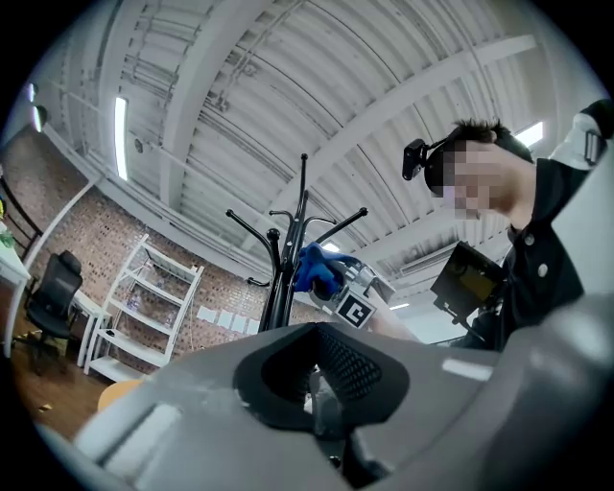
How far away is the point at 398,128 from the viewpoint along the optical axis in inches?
44.46

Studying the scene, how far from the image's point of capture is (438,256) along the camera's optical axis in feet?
7.300

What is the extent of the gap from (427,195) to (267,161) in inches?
86.82

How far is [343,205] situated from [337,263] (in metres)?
1.886

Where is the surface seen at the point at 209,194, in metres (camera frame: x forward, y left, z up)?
(2.013, 1.723, 0.946)

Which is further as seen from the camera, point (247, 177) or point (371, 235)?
point (371, 235)

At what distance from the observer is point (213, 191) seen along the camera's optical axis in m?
1.968

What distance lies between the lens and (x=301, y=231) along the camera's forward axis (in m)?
0.420

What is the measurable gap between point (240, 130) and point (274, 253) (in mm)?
1923

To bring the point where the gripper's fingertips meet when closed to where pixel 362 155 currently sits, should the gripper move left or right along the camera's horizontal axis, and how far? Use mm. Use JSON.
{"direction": "right", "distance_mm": 552}

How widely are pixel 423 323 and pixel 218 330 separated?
516.2cm

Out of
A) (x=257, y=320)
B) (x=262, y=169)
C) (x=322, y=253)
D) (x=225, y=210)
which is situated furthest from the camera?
(x=257, y=320)

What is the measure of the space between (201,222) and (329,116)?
2.943 metres

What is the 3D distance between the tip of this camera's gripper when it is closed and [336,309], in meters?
0.151

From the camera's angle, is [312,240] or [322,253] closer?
[322,253]

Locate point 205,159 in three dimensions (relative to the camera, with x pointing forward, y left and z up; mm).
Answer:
(1555, 1510, 1286)

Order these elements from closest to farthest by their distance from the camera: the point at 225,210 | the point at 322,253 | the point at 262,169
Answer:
the point at 322,253
the point at 262,169
the point at 225,210

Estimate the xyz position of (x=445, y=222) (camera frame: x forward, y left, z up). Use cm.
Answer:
(164.1, -190.9, 40.7)

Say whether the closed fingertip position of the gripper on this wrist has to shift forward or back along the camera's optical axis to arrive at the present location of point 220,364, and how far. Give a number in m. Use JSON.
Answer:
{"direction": "back", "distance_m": 0.057}

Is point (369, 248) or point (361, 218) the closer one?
point (361, 218)

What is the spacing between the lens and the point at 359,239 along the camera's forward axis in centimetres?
250.7

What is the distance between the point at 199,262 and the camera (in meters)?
2.297

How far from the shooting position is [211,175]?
173.8 centimetres

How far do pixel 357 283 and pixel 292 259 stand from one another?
16.0 cm

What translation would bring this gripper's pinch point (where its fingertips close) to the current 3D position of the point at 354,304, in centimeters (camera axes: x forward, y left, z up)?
(11.7, -6.0, -3.5)

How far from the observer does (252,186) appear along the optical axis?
189.6 centimetres

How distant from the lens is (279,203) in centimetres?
181.3
